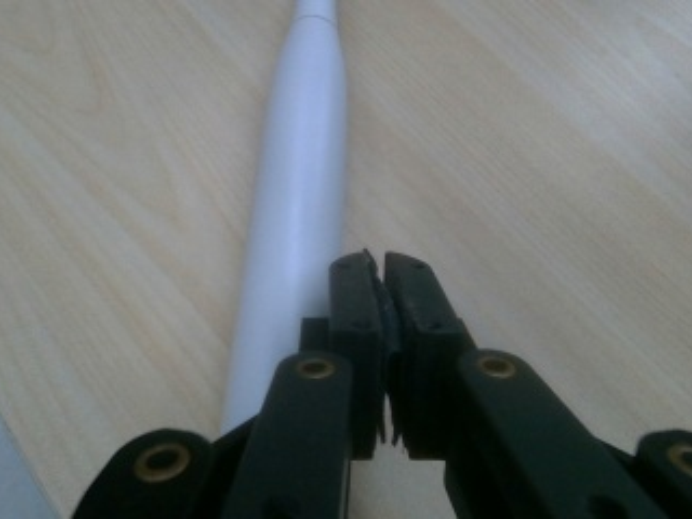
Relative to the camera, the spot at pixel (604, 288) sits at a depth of 14.9 cm.
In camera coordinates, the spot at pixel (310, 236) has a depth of 11.1 cm.
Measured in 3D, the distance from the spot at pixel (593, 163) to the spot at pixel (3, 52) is 20.2 cm.
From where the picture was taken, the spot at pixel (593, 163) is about 16.5 cm away.
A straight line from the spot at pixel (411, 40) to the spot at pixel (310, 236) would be 10.4 cm long.
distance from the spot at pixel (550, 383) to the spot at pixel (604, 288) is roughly 3.7 cm
